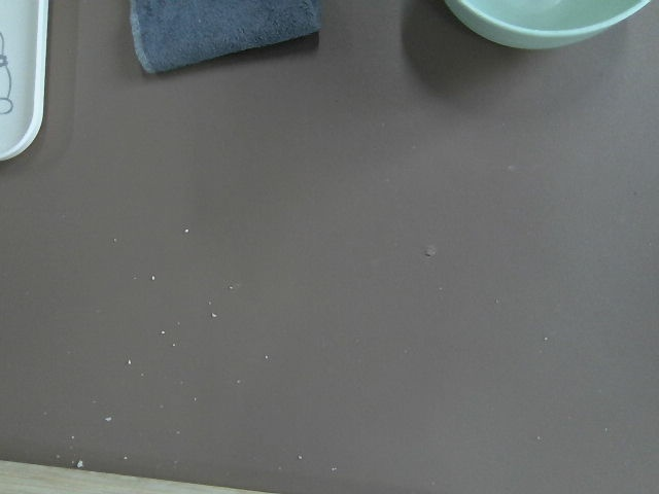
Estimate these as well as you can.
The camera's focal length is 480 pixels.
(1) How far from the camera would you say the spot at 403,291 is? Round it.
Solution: 30 centimetres
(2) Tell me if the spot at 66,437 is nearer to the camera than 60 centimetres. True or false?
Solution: true
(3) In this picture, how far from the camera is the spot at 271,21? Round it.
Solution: 30 centimetres
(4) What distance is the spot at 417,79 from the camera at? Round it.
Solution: 30 centimetres
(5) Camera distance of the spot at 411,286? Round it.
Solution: 30 centimetres
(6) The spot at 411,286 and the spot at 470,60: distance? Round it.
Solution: 15 centimetres
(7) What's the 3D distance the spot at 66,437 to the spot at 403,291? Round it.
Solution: 25 centimetres
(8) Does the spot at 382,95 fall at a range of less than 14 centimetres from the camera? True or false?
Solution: false
